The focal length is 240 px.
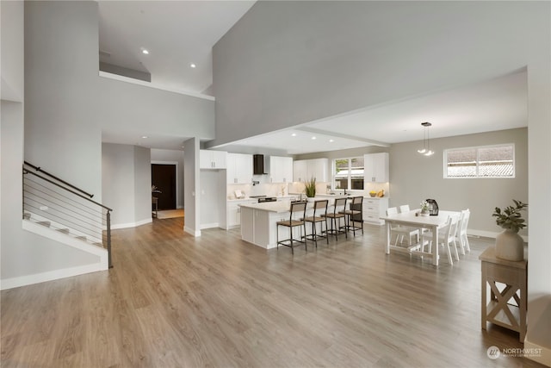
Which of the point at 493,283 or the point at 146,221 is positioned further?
the point at 146,221

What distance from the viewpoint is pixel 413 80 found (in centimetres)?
279

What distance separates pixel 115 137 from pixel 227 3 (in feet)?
13.9

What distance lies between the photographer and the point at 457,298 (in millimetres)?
3004

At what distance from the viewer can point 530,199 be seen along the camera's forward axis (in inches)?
79.3

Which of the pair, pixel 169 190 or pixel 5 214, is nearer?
pixel 5 214

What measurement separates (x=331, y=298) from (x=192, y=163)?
5066 mm

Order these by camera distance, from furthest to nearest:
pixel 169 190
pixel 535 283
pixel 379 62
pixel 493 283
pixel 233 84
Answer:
pixel 169 190, pixel 233 84, pixel 379 62, pixel 493 283, pixel 535 283

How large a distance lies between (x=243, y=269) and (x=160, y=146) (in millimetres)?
5765

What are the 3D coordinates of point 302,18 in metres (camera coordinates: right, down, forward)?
(0.47, -2.88, 4.21)

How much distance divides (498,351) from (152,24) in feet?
26.4

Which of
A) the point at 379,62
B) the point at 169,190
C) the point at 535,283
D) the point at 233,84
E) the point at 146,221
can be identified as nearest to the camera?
the point at 535,283

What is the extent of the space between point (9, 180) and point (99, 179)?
4.42 feet

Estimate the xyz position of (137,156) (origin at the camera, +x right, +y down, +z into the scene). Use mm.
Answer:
(-4587, -914, 8031)

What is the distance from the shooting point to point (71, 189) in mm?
4523

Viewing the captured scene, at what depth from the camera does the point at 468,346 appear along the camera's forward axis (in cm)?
215

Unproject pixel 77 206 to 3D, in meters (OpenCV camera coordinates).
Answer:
(-3.77, 0.43, 4.61)

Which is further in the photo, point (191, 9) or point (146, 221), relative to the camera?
point (146, 221)

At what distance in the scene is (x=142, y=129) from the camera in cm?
561

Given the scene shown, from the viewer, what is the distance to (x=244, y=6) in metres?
5.45

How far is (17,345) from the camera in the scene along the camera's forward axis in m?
2.23

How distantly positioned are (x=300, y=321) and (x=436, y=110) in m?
3.92

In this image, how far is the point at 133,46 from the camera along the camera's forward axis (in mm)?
6656
